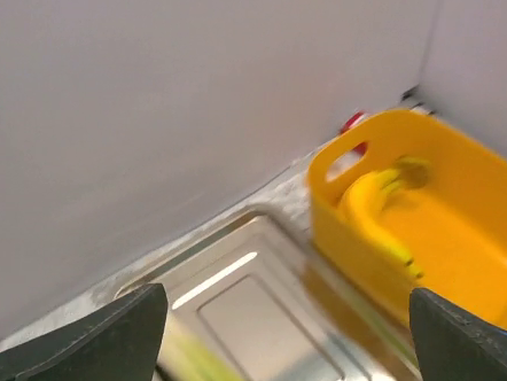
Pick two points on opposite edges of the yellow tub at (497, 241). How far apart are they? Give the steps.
True size ≈ 23.1 cm
Edges: (394, 316), (496, 155)
Size in pixels = √((496 − 394)² + (316 − 155)²) = 191 px
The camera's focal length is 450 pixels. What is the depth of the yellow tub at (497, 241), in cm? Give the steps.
Distance = focal length × true size ÷ size in pixels = 450 × 23.1 ÷ 191 = 54.4 cm
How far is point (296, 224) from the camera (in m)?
0.618
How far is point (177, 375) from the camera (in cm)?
46.5
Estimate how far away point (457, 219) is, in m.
0.618
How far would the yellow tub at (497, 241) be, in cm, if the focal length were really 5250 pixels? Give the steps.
Distance = focal length × true size ÷ size in pixels = 5250 × 23.1 ÷ 191 = 634.9 cm
